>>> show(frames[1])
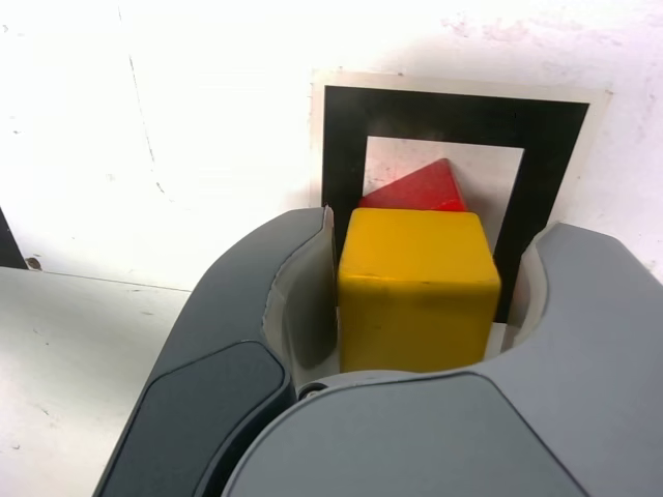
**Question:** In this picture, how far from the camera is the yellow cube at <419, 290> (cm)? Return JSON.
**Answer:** {"answer_cm": 10.1}

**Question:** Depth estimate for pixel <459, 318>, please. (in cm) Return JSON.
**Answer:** {"answer_cm": 10.3}

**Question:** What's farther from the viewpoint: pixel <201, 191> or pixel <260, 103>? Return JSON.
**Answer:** {"answer": "pixel <201, 191>"}

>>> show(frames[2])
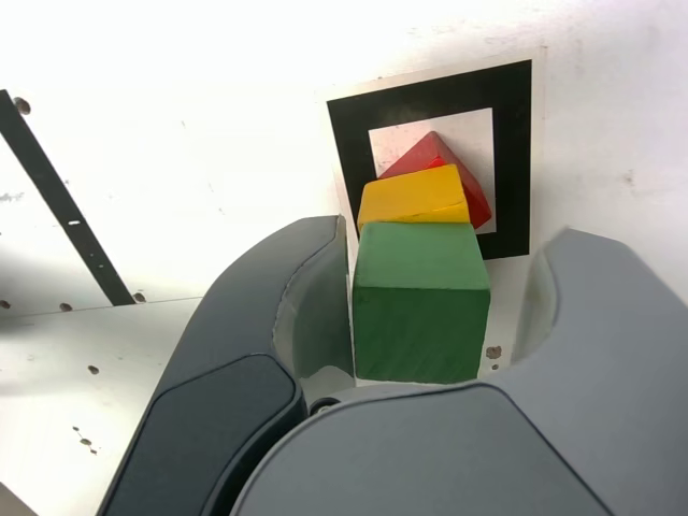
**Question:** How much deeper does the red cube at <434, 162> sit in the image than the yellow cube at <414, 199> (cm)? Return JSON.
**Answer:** {"answer_cm": 2.6}

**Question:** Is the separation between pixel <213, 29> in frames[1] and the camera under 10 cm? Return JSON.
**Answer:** {"answer": false}

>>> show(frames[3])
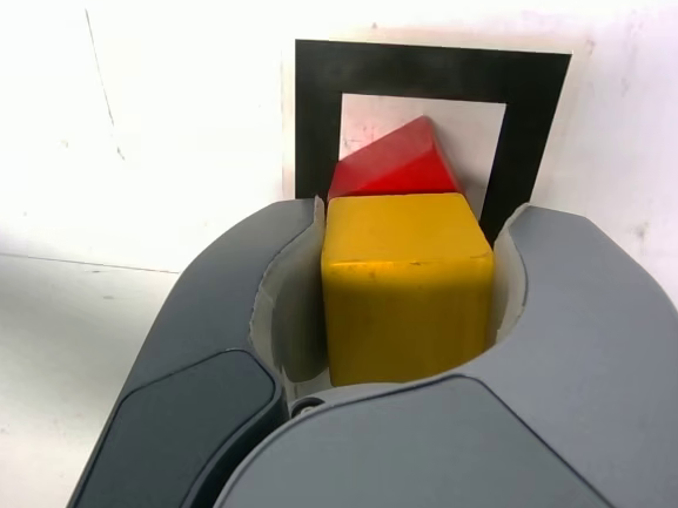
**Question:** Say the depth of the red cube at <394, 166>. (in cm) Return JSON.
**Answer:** {"answer_cm": 14.9}

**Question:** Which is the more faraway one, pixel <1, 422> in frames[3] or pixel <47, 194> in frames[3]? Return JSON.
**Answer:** {"answer": "pixel <1, 422> in frames[3]"}

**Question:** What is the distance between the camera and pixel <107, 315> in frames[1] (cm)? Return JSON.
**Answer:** {"answer_cm": 24.1}

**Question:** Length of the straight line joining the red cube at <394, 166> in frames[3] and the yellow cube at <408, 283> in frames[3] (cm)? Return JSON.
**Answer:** {"answer_cm": 5.8}

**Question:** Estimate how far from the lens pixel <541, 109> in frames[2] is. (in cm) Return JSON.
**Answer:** {"answer_cm": 20.1}

